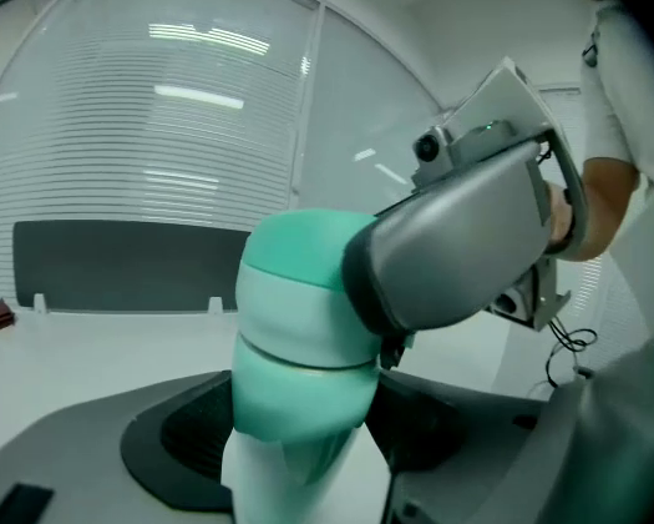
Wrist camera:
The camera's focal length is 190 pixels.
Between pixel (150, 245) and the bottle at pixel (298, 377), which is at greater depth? pixel (150, 245)
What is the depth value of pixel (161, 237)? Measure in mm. 376 mm
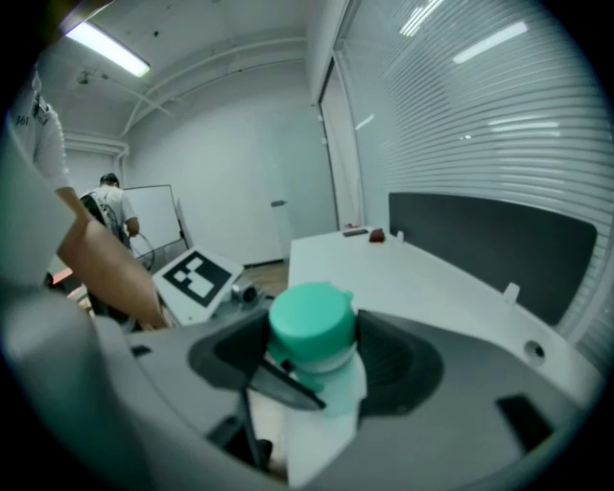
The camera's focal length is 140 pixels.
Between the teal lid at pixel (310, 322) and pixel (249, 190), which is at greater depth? pixel (249, 190)
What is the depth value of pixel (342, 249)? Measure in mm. 733 mm
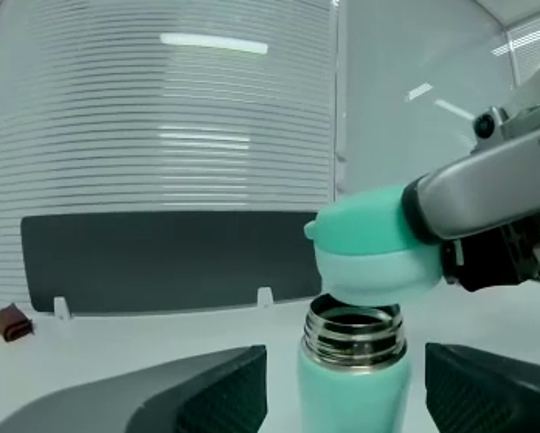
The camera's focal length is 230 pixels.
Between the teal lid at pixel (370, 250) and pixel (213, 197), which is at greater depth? pixel (213, 197)
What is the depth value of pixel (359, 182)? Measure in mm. 687 mm
